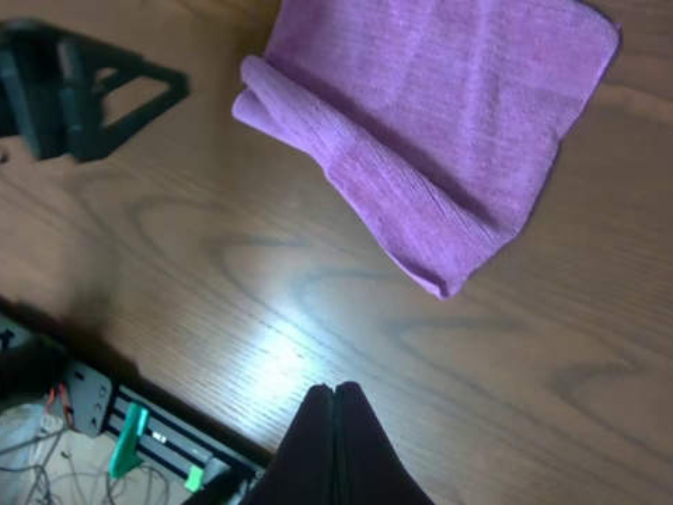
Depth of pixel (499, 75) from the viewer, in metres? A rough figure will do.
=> It's roughly 0.37 metres from the lens.
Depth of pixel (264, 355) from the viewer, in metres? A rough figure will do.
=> It's roughly 0.43 metres from the lens.
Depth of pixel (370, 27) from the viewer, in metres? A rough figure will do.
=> It's roughly 0.40 metres from the lens.
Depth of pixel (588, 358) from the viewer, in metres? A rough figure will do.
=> It's roughly 0.35 metres from the lens.
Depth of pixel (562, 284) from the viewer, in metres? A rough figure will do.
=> It's roughly 0.36 metres from the lens.
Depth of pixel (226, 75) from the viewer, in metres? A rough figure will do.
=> It's roughly 0.45 metres from the lens.
